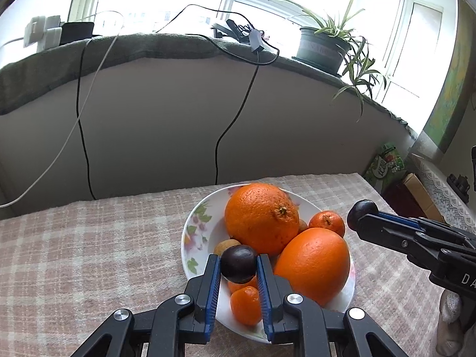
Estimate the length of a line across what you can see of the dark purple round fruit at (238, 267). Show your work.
True size ≈ 2.4 cm
Opposite edges: (238, 284), (239, 244)
Apparent size = √((239 − 238)² + (284 − 244)²) = 40 px
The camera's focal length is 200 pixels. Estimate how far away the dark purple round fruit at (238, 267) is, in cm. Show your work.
Depth = focal length × true size ÷ apparent size = 200 × 2.4 ÷ 40 = 12.0 cm
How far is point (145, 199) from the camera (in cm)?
23.4
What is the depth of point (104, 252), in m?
0.170
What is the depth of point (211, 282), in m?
0.094
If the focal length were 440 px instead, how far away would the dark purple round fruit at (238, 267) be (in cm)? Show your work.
Depth = focal length × true size ÷ apparent size = 440 × 2.4 ÷ 40 = 26.4 cm
